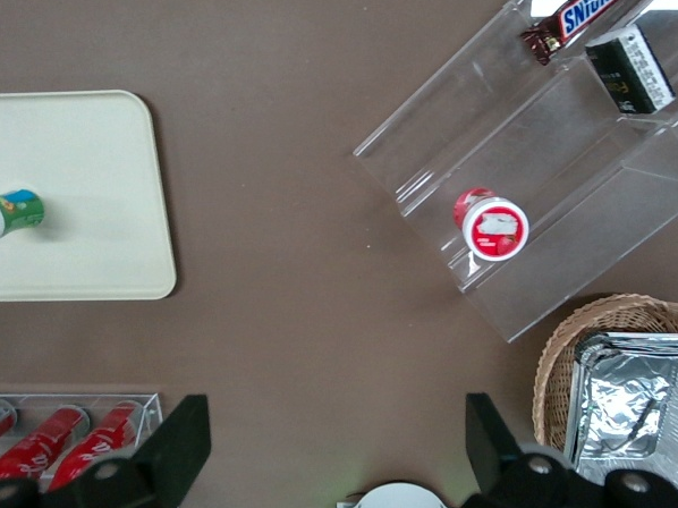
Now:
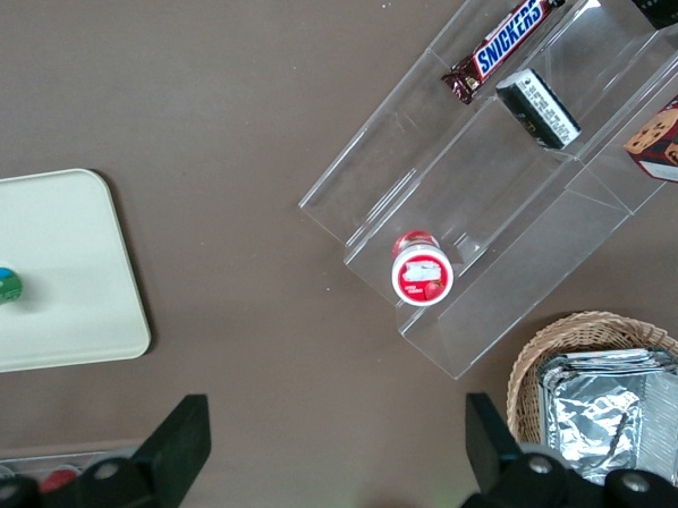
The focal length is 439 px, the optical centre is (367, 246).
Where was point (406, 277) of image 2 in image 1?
[481, 228]
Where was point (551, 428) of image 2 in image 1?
[584, 405]
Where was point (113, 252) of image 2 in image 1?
[148, 184]
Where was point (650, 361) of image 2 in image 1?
out of view
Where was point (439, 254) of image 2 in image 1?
[517, 208]
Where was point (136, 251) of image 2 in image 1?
[172, 186]
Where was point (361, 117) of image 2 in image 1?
[428, 68]
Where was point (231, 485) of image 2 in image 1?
[241, 440]
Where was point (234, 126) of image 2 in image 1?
[294, 63]
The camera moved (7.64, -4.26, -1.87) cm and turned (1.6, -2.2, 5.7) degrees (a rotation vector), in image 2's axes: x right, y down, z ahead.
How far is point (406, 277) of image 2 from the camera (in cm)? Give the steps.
Same point in image 1: (481, 228)
Lens distortion: small
Corrected for the turn = (481, 228) rotated by (-1.6, 2.2, -5.7) degrees = (497, 228)
Parallax in x = 497 − 406 = 91 px
Pixels from centre = 497 − 367 = 130 px
Depth = (focal length × move right − pixels from centre × move ahead) ÷ parallax = (439 × 7.64 − 130 × (-1.87)) ÷ 91 = (3353.96 − (-243.1)) ÷ 91 = 3597.06 ÷ 91 = 39.5 cm
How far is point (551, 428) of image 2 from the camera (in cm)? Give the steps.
Same point in image 1: (584, 405)
Lens distortion: small
Corrected for the turn = (584, 405) rotated by (-1.6, 2.2, -5.7) degrees = (624, 398)
Parallax in x = 624 − 551 = 73 px
Pixels from centre = 624 − 367 = 257 px
Depth = (focal length × move right − pixels from centre × move ahead) ÷ parallax = (439 × 7.64 − 257 × (-1.87)) ÷ 73 = (3353.96 − (-480.59)) ÷ 73 = 3834.55 ÷ 73 = 52.5 cm
